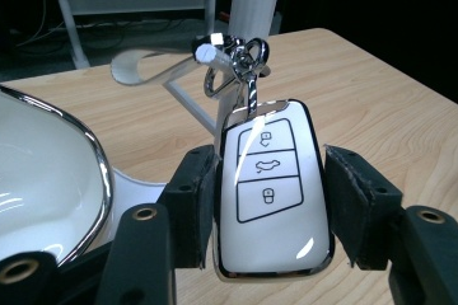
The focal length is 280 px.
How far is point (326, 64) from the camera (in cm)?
46.4
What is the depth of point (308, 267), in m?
0.084
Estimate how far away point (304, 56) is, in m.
0.472
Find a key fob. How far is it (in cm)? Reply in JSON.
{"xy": [274, 238], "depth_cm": 8.8}
